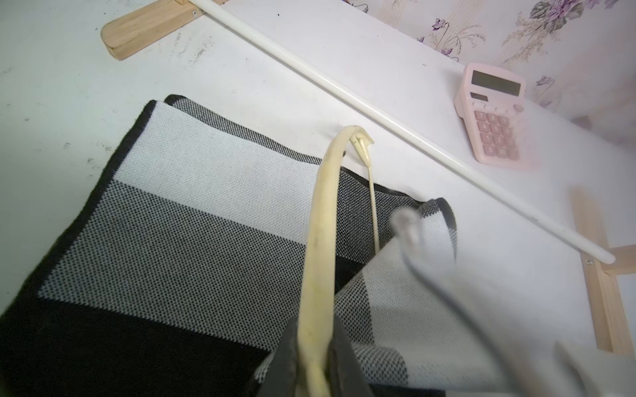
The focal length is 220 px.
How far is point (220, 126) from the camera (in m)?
0.212
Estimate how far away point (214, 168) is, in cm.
19.4
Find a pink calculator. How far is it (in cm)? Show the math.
Pixel: (489, 100)
Endpoints: (487, 65), (497, 165)
Apparent span = sqrt((497 - 487)^2 + (165 - 65)^2) = 100 px
True span ≈ 15.2 cm
Depth = focal length * true span / apparent span = 220 * 15.2 / 100 = 33.4 cm
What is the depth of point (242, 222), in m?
0.182
